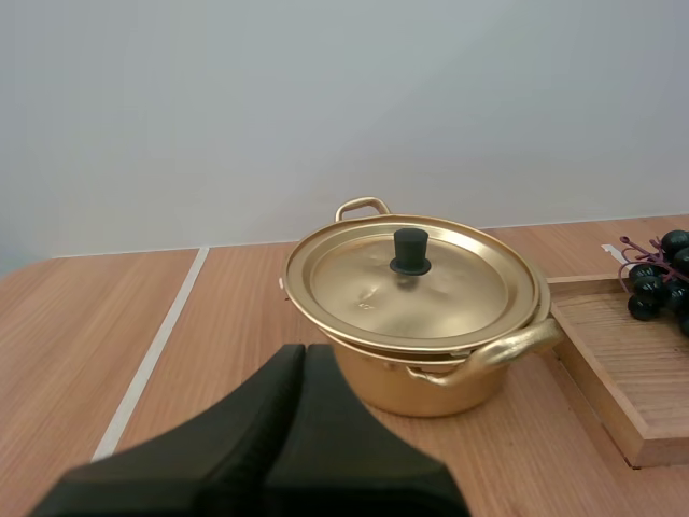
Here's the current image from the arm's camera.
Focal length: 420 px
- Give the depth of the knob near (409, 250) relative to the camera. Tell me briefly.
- Close to 26.9 centimetres.
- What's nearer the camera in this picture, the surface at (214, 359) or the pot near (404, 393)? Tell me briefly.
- Going with the pot near (404, 393).
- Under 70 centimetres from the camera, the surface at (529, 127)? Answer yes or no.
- Yes
